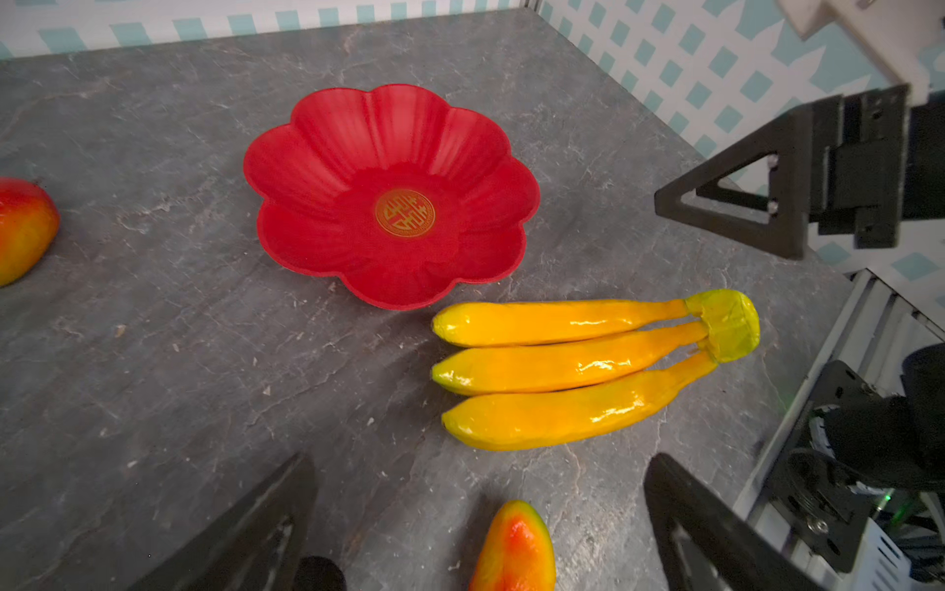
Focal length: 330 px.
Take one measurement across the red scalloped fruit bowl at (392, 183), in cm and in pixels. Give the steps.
Physical size ≈ 24.6 cm
Opposite edges: (258, 137), (524, 250)
Size in the image = √((524 − 258)² + (250 − 137)²) = 289 px
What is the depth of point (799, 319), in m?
0.390
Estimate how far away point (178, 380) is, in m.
0.229
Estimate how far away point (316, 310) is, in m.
0.273
